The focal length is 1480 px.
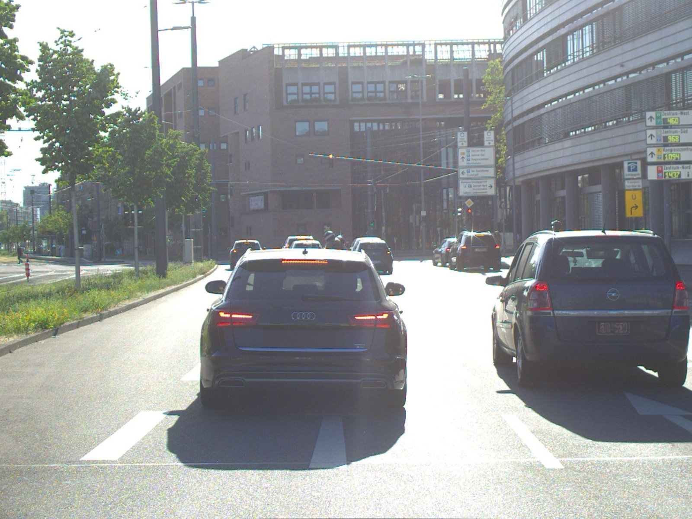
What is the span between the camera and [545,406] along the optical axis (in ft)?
45.3

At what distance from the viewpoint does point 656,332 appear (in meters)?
14.2

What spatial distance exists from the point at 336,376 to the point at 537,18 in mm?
67563

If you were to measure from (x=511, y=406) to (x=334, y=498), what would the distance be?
5.21 m

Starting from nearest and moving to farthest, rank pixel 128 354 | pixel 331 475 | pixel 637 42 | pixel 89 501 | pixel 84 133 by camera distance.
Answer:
pixel 89 501
pixel 331 475
pixel 128 354
pixel 84 133
pixel 637 42

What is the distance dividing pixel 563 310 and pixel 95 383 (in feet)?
16.7

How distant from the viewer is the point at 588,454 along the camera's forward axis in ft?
35.4

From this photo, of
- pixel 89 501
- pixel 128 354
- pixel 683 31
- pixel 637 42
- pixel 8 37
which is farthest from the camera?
pixel 637 42

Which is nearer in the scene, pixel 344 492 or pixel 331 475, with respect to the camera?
pixel 344 492

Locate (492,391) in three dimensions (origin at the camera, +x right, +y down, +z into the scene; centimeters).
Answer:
(152, 135, 1534)

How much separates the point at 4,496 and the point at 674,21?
4956 cm

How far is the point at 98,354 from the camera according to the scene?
20011mm

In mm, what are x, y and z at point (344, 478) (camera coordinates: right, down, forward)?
(-7, 1407, 9590)

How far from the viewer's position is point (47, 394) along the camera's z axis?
48.5 feet

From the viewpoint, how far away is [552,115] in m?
73.9

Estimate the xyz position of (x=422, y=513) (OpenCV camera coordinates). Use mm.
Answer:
(436, 1438, 8441)

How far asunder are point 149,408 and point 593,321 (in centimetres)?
432

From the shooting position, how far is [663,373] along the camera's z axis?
49.8 ft

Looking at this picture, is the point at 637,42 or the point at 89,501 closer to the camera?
the point at 89,501

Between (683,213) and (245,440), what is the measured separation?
49.0 m

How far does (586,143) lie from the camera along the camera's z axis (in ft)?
219

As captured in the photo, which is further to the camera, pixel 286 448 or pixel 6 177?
pixel 6 177

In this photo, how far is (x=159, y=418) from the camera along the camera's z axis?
12.7m
